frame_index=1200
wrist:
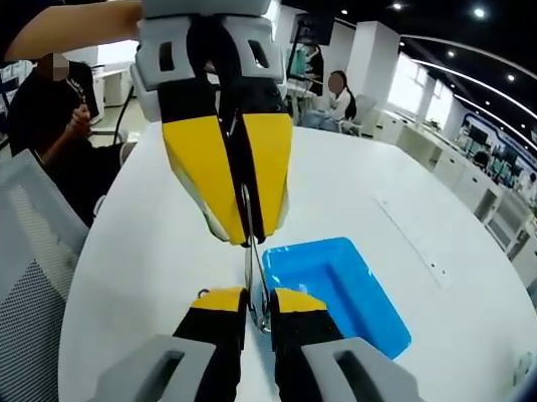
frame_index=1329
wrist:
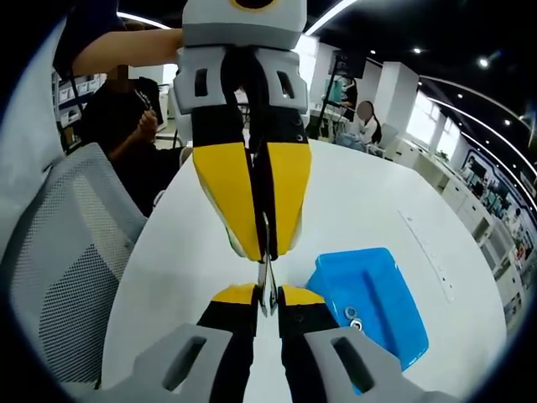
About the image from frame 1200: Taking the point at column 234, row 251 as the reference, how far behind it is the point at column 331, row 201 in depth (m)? 0.15
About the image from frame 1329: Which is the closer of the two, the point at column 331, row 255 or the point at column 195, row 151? point at column 195, row 151
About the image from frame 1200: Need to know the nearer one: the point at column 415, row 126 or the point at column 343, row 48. point at column 415, row 126
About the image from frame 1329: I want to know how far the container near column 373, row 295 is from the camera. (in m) 0.20
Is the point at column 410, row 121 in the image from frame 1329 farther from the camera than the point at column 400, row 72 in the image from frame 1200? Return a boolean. False
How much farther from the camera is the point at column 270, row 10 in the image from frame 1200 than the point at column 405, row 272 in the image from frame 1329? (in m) 2.66
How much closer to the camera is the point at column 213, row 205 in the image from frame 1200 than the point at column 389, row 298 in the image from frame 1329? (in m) 0.11
